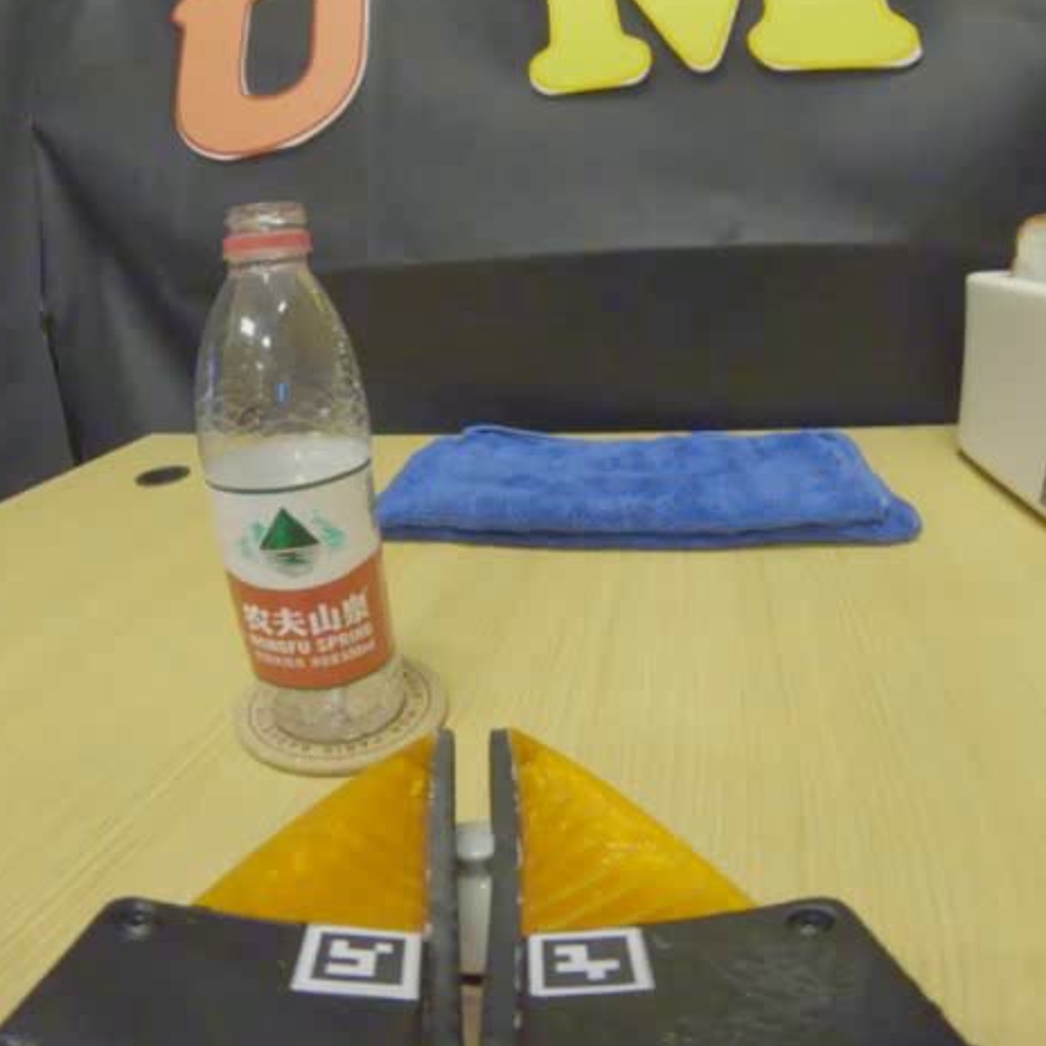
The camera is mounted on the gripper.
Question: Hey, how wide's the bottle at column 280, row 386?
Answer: Probably around 57 mm.

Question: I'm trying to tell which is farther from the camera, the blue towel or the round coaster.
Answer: The blue towel is more distant.

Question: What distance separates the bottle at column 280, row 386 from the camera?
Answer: 228 mm or so.

